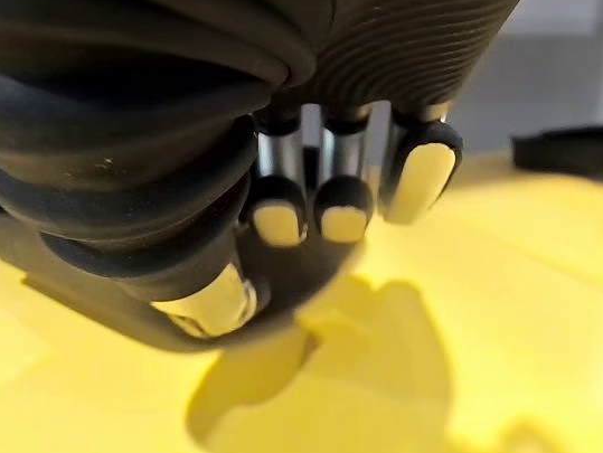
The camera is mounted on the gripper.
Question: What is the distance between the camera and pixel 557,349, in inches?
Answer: 4.7 in

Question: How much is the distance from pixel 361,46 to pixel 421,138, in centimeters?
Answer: 3.2 cm

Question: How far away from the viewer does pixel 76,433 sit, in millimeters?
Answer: 95 mm

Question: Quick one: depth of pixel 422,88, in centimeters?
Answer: 8.4 cm

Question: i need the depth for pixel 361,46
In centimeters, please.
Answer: 7.3 cm

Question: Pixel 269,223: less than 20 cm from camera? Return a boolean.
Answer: true

